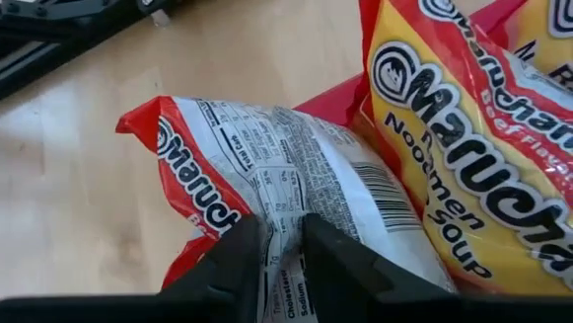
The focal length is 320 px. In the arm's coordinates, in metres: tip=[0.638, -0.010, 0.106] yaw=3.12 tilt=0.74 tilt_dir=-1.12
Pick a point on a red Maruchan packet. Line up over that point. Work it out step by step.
Red Maruchan packet: at (462, 115)
Spot straight below the gripper: (287, 233)
Offset right in the picture: about 0.057 m
Offset up in the picture: about 0.035 m
Picture right, in the arm's axes = (cos(yaw), sin(yaw)) = (cos(3.12), sin(3.12)) = (-1.000, 0.022)
Picture up, in the arm's axes = (-sin(yaw), cos(yaw)) = (-0.022, -1.000)
Move = offset right * picture right + offset up * picture up = 0.057 * (-1.000, 0.022) + 0.035 * (-0.022, -1.000) = (-0.058, -0.034) m
New position = tip + move = (0.638, -0.010) + (-0.058, -0.034) = (0.580, -0.044) m
Distance to move = sqrt((-0.058)^2 + (-0.034)^2) = 0.067 m
Lined up before moving (within 0.02 m)? 0.067 >= 0.02, so no
